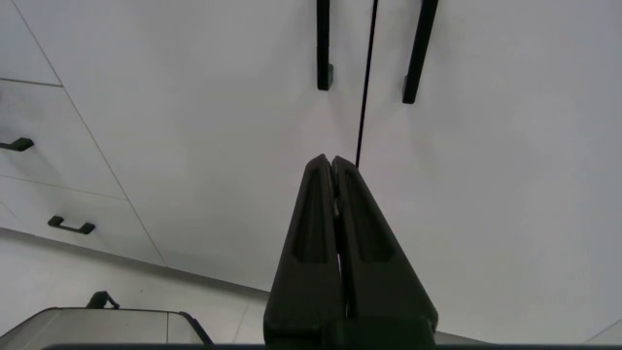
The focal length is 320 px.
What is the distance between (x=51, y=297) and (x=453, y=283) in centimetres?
90.3

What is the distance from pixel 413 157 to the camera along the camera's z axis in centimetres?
34.4

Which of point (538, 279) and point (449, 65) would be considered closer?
point (449, 65)

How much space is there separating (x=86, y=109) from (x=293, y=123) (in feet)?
0.983

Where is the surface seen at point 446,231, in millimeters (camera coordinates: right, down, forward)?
(175, 71, 405)

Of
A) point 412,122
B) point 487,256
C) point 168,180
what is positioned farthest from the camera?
point 168,180

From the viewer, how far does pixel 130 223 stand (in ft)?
2.000

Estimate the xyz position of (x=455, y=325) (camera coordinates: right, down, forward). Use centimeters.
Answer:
(25.4, 26.0, 55.3)

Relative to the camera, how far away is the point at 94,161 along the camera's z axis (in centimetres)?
50.6

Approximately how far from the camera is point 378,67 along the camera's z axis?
28.9 centimetres

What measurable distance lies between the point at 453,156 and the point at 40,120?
0.577 meters

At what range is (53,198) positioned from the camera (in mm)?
631

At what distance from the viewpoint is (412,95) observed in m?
0.277

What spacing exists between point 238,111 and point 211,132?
0.186ft

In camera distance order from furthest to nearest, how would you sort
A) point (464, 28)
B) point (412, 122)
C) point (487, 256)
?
point (487, 256) > point (412, 122) > point (464, 28)

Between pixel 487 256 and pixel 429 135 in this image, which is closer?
pixel 429 135

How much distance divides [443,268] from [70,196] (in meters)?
0.677

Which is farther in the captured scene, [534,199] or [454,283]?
[454,283]

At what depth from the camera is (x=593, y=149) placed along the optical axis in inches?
11.43

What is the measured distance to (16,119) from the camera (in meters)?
0.489

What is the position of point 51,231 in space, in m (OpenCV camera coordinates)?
(-0.607, 0.130, 0.740)

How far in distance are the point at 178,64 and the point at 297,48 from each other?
13.9 cm

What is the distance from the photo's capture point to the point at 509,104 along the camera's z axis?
0.924 ft
